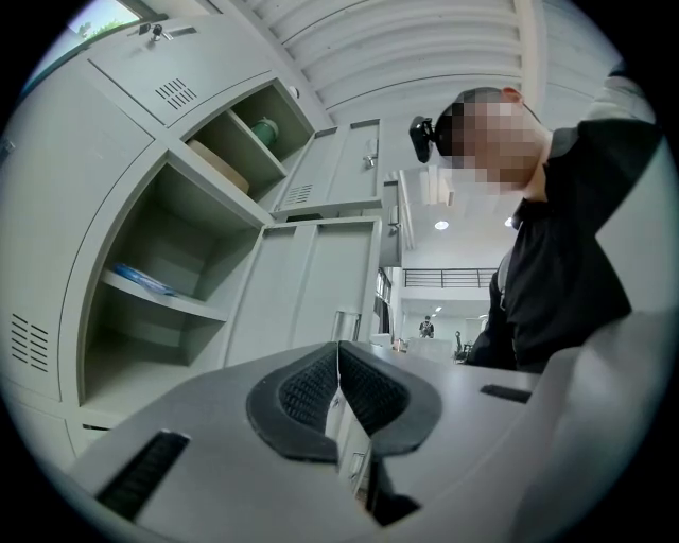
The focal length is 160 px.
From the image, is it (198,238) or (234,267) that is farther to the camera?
(198,238)

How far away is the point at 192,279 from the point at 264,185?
0.44m

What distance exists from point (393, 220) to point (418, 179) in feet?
13.64

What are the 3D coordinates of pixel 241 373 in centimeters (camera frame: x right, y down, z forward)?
(-4.9, 5.2, 6.4)

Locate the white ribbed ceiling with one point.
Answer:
(425, 53)

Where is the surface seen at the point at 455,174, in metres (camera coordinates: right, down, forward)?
(2.916, -2.375, 3.129)

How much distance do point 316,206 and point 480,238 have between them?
668.1 cm

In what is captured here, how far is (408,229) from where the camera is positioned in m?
5.18

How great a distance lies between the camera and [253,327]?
0.27m

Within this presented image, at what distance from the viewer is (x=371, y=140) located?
0.37m

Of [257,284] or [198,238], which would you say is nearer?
[257,284]

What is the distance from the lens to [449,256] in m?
5.11

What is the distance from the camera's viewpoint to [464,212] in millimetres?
3997

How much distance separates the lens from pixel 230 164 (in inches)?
15.92

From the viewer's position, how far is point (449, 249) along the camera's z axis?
17.014 ft

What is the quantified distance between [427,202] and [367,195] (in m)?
4.97

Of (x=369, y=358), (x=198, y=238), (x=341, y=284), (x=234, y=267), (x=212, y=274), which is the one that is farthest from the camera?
(x=198, y=238)

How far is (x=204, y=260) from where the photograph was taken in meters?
0.52
